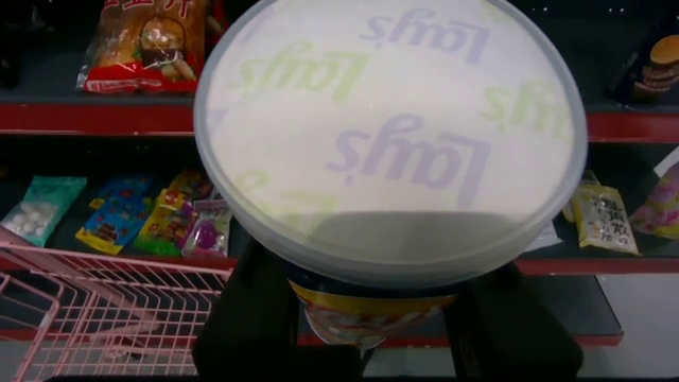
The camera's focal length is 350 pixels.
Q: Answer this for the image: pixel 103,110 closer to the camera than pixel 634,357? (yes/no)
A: Yes.
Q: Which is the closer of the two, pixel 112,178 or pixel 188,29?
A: Pixel 188,29 is in front.
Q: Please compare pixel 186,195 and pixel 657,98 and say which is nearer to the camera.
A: Pixel 657,98, it seems.
